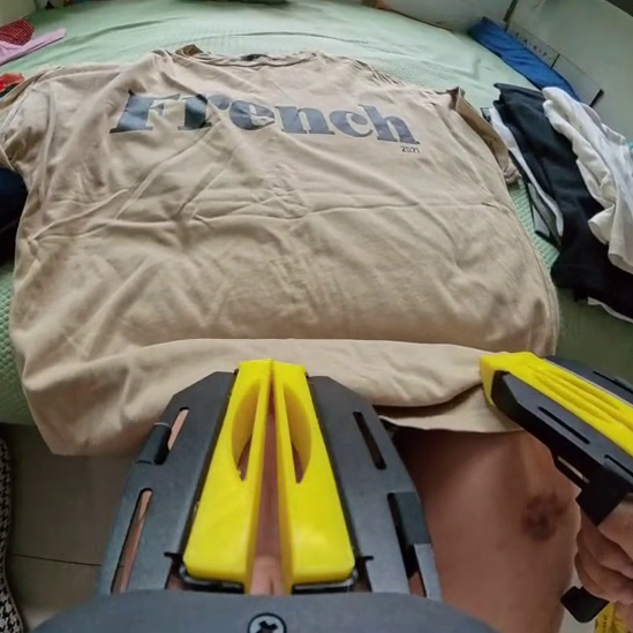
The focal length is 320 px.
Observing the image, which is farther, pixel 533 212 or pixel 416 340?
pixel 533 212

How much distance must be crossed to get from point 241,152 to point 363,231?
157 mm

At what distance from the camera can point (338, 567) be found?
0.179 ft

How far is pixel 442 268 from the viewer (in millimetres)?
308

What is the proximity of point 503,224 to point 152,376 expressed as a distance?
1.322ft

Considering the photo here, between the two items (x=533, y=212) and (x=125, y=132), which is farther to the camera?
(x=533, y=212)

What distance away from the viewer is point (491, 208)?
36.8 cm

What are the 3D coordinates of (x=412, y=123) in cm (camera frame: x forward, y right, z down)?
(42.9, 14.2, -28.2)

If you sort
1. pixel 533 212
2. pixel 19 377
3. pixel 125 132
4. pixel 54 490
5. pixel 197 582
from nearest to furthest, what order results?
pixel 197 582
pixel 19 377
pixel 125 132
pixel 533 212
pixel 54 490

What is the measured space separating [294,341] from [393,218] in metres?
0.165

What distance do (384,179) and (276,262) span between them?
0.175 m

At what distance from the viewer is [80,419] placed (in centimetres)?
19.4

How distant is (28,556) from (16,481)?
0.178 m

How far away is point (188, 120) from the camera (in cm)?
32.8

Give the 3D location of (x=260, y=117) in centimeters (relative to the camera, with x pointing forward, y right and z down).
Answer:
(36.2, -6.1, -24.7)

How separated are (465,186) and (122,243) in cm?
39.2

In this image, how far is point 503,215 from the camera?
365 mm

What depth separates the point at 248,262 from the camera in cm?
27.3

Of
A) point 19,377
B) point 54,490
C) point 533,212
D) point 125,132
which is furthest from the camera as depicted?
point 54,490

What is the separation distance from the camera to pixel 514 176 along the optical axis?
15.92 inches

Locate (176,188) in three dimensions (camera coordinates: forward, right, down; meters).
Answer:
(0.291, -0.131, -0.130)

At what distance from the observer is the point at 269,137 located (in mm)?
349

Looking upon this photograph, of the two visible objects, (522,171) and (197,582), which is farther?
(522,171)
